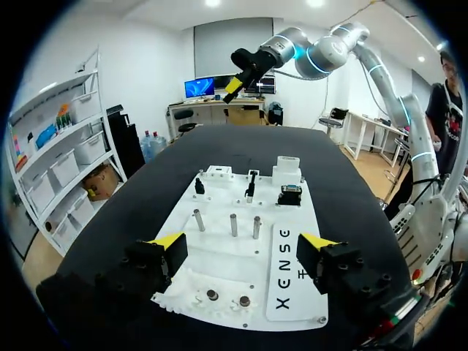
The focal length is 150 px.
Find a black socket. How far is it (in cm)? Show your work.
Pixel: (290, 194)
Edges: (279, 194), (301, 195)
Apparent size = sqrt((301 - 279)**2 + (195 - 194)**2) = 22 px
True size ~ 3.6 cm
Depth = focal length * true size / apparent size = 150 * 3.6 / 22 = 24.5 cm
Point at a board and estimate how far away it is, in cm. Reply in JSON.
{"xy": [292, 293], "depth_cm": 13.3}
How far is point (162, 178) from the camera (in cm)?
36.8
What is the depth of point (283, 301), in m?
0.126
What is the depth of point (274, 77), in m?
2.236
